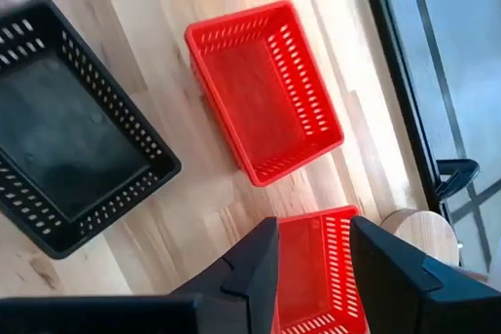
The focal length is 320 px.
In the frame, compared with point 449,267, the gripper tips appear higher.
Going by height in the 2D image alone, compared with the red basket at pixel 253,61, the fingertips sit lower.
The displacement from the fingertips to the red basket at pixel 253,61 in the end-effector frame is 5 centimeters left, 5 centimeters up and 28 centimeters forward.
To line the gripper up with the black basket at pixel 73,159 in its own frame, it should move 20 centimeters left and 3 centimeters down.
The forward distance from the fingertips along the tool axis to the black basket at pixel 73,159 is 17 centimeters.
